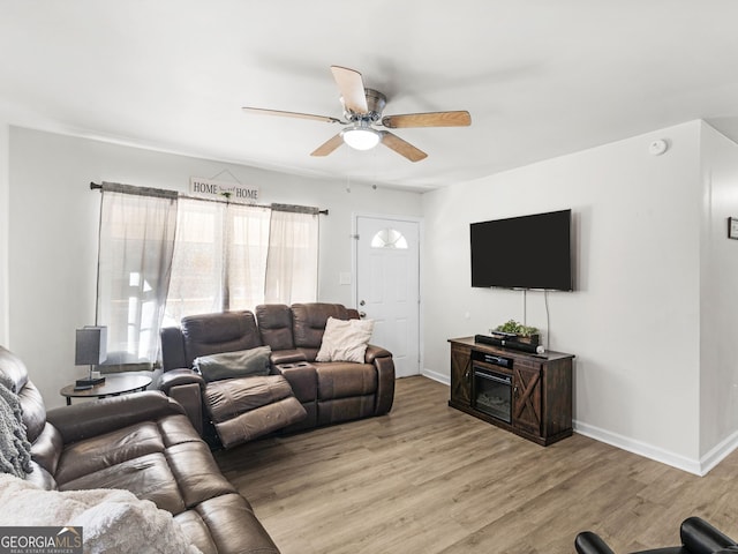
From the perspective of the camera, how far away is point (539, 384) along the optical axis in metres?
3.04

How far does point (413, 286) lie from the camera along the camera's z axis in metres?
5.09

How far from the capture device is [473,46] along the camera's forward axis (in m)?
1.81

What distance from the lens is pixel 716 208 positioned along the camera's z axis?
278 cm

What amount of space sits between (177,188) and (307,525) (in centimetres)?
313

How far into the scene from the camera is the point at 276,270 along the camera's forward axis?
403cm

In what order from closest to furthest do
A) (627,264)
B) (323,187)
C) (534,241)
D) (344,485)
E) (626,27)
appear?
(626,27) → (344,485) → (627,264) → (534,241) → (323,187)

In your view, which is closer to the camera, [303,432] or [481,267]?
[303,432]

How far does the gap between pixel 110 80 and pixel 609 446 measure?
4437mm

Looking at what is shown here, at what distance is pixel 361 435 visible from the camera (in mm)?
3178

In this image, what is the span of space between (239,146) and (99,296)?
1.80 meters

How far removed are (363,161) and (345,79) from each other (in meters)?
2.04

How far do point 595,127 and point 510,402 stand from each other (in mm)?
2383

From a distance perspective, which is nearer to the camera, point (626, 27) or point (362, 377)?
point (626, 27)

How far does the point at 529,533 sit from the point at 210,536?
1.67 m

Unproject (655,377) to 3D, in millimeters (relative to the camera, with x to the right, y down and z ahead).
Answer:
(2222, 783, 2818)

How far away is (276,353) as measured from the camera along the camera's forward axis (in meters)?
3.59

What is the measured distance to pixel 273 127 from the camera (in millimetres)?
2848

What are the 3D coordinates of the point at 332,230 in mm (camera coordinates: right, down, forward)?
(-448, -576, 4480)

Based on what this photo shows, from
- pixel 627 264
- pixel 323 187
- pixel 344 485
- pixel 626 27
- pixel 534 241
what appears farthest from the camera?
pixel 323 187

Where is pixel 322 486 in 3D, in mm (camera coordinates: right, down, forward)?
(-309, 1387, 2408)

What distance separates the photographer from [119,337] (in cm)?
324

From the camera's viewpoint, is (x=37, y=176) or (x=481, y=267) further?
(x=481, y=267)
